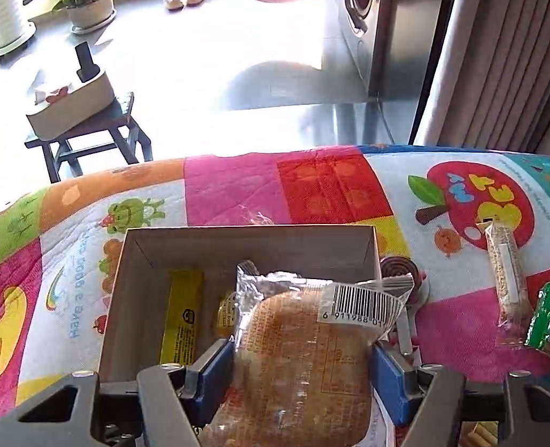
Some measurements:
Camera-to-grain bar at (506, 278) range, in centimetres? Number only. Answer: 30.9
Is the white tray at (74, 109) nearer to the point the photo was taken from than the wrapped bread bun at (301, 374)? Answer: no
What's the straight distance from the white tray at (74, 109) over to the wrapped bread bun at (301, 374), in centimetres? Number only. Answer: 102.6
How far from the camera would you say the box at (135, 283) is, in centimetres? Number only. Answer: 31.1
how far away is pixel (127, 32) from the camera in this shot
[centimetres] Number only. Answer: 176.9
